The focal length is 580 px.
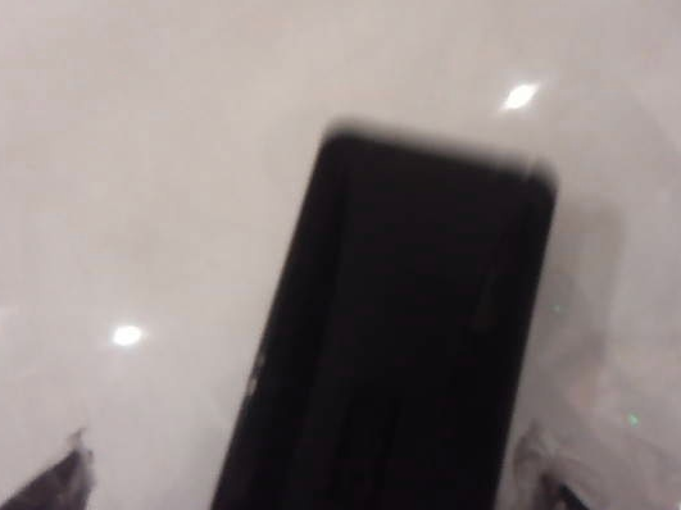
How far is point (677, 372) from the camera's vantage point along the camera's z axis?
0.14 metres

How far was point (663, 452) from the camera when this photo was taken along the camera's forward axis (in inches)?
5.42

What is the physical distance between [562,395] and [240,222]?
3.73 inches

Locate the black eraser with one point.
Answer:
(393, 359)

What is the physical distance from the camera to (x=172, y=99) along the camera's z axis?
168mm

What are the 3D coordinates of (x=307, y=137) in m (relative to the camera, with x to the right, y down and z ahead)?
(-0.009, -0.033, 0.162)

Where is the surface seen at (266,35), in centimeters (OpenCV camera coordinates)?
(-2.1, -6.3, 16.7)

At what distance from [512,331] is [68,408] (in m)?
0.12

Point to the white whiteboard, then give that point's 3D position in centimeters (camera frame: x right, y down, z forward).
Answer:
[137,127], at (-5.7, -3.6, 16.8)

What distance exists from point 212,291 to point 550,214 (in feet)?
0.29

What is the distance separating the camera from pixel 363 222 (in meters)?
0.14

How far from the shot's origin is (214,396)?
0.15 m

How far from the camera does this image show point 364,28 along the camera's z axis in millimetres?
164

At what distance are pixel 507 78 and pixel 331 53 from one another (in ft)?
0.16

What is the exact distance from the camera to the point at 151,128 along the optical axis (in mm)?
168

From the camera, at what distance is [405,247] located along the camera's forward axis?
13.3cm
